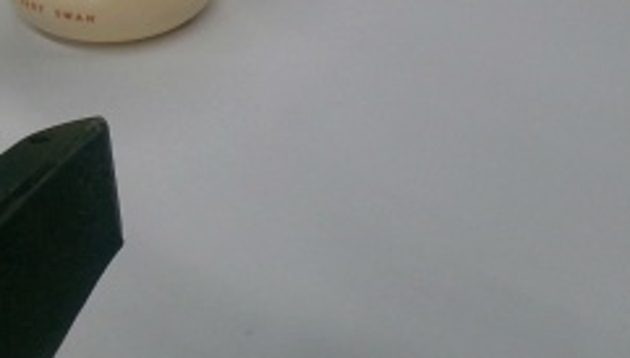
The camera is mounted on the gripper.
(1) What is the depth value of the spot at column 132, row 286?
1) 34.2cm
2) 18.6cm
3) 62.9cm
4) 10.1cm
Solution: 2
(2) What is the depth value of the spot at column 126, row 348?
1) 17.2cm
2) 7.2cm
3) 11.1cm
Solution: 1
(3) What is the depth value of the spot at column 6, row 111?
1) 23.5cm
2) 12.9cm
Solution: 1
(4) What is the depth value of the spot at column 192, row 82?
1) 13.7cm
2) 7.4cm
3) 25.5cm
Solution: 3
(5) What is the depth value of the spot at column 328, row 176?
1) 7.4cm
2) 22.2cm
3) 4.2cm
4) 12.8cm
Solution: 2
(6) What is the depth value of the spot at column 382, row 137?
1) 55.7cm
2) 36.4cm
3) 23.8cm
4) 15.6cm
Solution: 3
